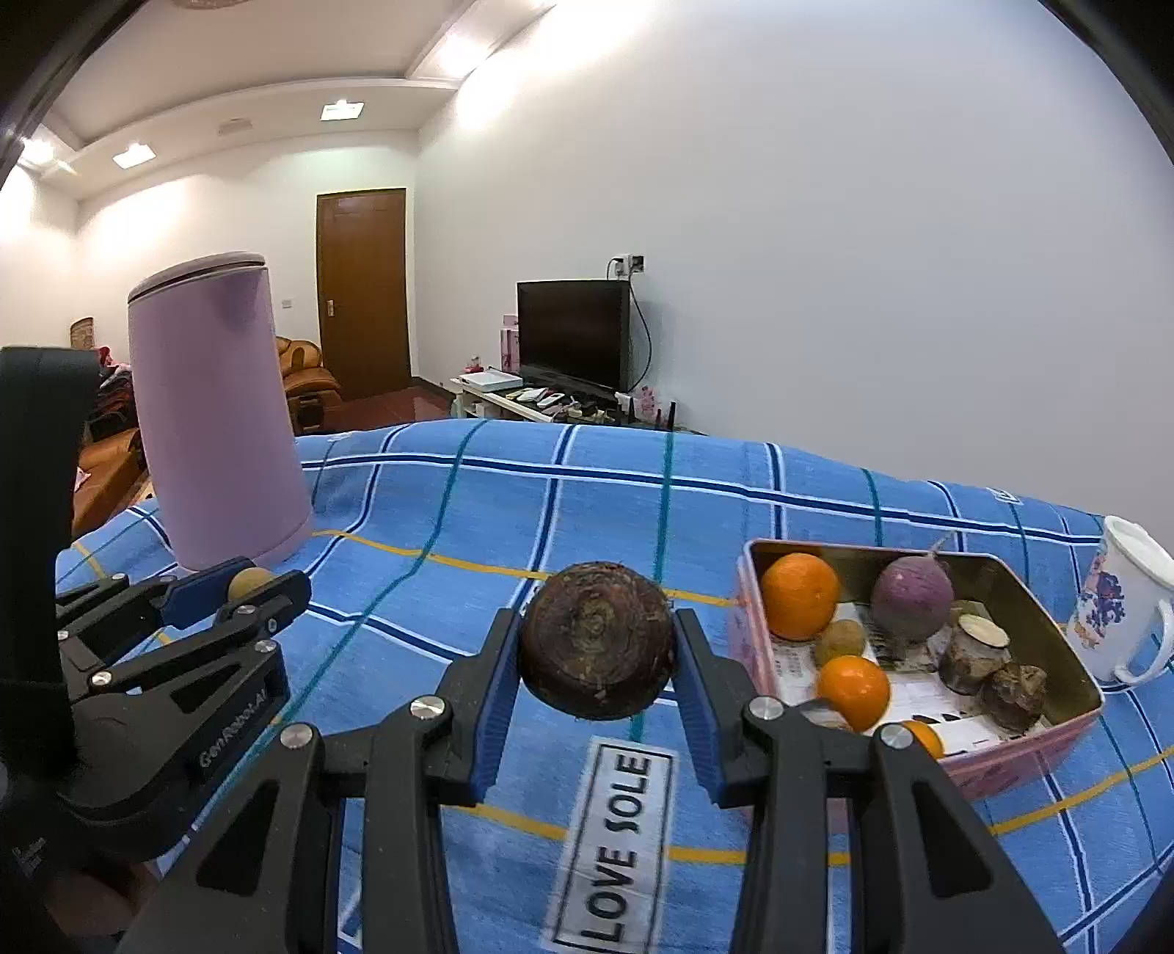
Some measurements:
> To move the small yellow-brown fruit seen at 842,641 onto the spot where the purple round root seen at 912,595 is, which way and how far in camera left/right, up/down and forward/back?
4.7 centimetres to the right; 1.9 centimetres up; 0.1 centimetres forward
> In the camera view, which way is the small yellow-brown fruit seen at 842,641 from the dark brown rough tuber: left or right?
right
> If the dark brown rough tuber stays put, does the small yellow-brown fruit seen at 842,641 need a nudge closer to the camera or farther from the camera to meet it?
closer
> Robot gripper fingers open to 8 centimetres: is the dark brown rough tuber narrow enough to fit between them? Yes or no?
yes
